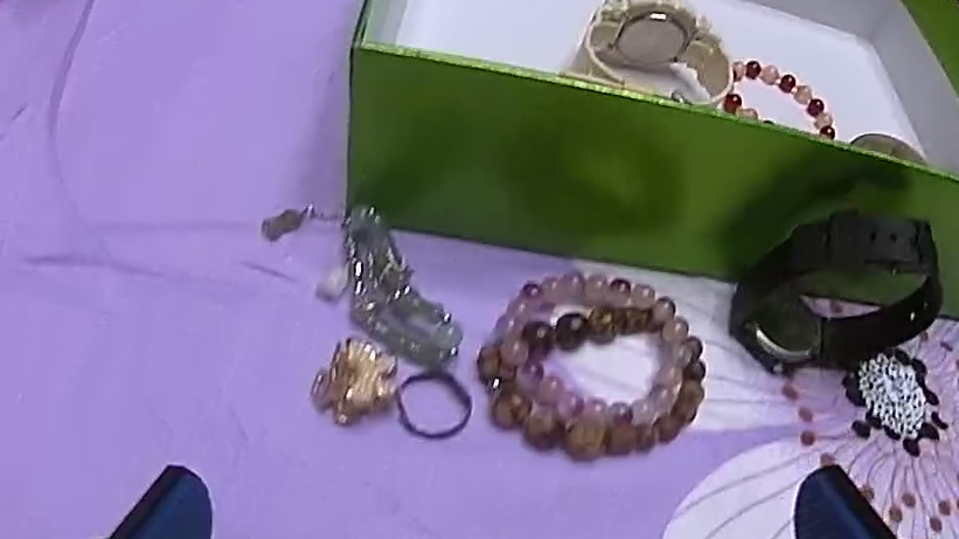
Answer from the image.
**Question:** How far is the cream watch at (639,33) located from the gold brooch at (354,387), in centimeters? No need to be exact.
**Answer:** 19 centimeters

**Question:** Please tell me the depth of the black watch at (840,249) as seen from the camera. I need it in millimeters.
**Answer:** 200 millimeters

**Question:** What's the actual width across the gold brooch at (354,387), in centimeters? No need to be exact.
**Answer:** 2 centimeters

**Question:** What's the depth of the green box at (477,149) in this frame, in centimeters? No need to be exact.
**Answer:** 20 centimeters

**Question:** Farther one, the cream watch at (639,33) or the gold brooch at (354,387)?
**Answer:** the cream watch

